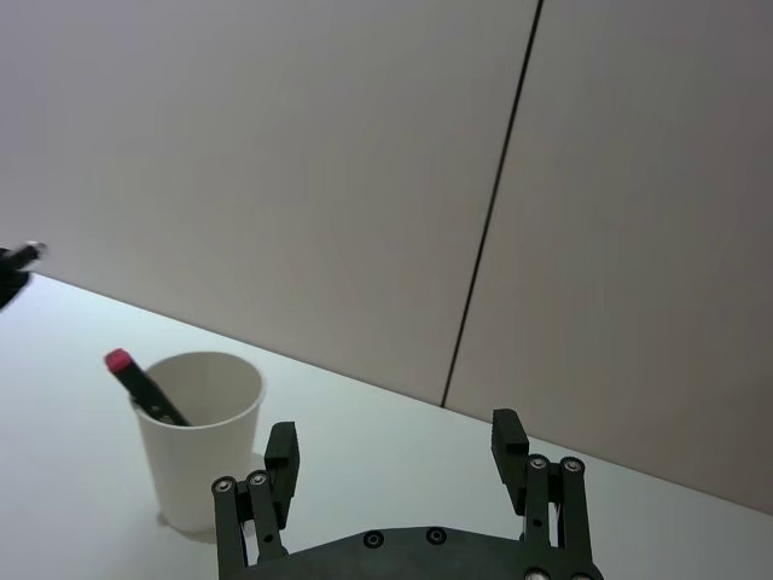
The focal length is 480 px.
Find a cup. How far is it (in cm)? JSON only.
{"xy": [215, 389], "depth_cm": 37.0}
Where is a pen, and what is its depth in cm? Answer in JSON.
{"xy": [143, 389], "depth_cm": 29.9}
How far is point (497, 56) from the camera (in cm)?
38.5
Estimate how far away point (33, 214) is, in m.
0.623
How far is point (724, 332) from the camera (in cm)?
40.4
